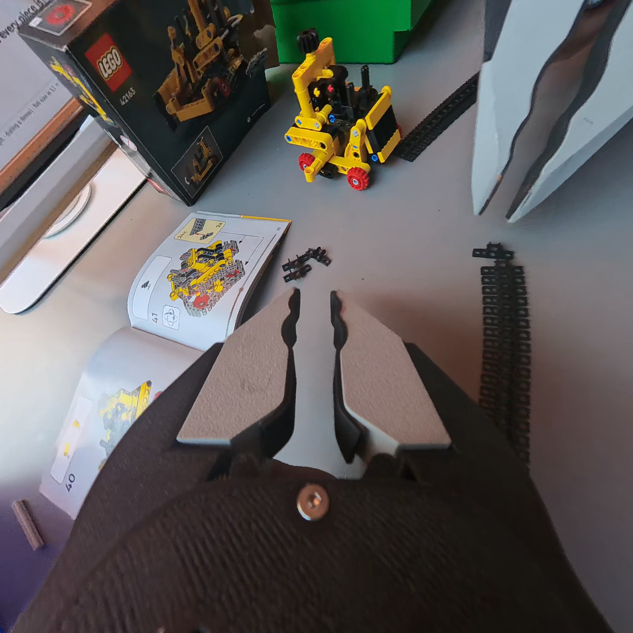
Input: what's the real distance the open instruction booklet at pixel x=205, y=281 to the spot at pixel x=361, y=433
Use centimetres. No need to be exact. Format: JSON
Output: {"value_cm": 16}
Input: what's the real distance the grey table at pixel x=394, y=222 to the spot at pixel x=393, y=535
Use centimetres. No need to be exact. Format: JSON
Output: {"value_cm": 18}
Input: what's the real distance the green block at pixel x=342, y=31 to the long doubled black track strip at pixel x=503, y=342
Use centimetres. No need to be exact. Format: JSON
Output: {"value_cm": 31}
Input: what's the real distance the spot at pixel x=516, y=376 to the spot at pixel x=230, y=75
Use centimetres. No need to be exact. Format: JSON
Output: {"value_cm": 31}
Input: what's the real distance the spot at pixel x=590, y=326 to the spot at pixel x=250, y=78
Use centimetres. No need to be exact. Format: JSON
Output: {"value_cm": 32}
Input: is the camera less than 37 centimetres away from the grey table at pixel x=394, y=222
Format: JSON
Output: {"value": true}
